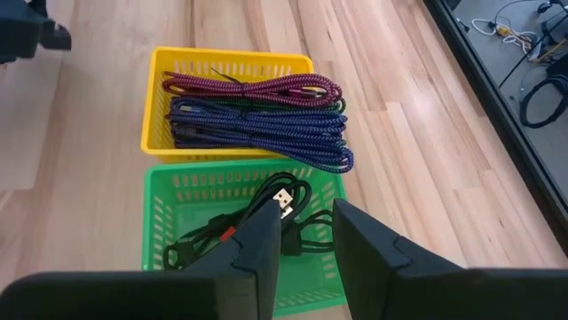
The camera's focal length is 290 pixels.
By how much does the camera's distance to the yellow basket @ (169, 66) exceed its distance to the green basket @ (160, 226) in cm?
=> 6.0
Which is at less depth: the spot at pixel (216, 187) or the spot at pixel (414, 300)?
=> spot at pixel (414, 300)
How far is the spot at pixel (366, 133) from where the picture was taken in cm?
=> 33.8
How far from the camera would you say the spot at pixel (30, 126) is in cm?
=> 26.3
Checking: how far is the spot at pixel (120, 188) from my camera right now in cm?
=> 25.5
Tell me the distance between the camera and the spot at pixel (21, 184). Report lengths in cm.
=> 24.0
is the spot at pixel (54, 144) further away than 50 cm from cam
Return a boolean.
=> false
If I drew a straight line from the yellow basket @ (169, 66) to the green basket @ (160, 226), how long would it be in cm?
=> 15.1
